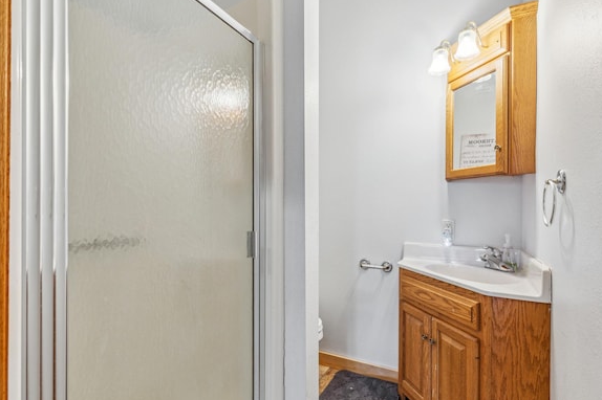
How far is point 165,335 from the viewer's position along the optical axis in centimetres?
78

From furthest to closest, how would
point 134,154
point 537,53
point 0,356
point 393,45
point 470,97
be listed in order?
point 393,45, point 470,97, point 537,53, point 134,154, point 0,356

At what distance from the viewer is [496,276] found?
61.0 inches

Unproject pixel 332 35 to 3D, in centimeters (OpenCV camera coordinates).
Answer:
(24, -121, 228)

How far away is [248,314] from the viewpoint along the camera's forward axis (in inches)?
41.3

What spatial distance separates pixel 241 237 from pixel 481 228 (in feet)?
4.85

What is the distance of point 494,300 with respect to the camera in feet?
3.97

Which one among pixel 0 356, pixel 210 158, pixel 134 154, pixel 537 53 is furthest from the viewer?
pixel 537 53

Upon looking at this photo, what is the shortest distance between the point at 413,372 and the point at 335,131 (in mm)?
1599

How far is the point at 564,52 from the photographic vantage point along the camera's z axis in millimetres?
1007

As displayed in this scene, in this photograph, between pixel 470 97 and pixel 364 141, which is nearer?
pixel 470 97

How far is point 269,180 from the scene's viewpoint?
1.08m

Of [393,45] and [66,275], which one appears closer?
[66,275]

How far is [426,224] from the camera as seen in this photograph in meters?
1.97

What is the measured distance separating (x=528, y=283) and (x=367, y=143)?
123 cm

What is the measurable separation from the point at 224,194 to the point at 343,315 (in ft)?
5.36

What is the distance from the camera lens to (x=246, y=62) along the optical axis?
3.37ft

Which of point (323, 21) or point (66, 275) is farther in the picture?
point (323, 21)

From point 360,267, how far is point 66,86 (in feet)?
6.35

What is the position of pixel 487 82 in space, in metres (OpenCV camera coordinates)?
(1.00, -0.63, 1.64)

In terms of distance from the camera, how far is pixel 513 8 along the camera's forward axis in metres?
1.46

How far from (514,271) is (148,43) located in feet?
6.01

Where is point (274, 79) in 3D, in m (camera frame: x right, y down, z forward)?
(-0.09, -0.41, 1.07)
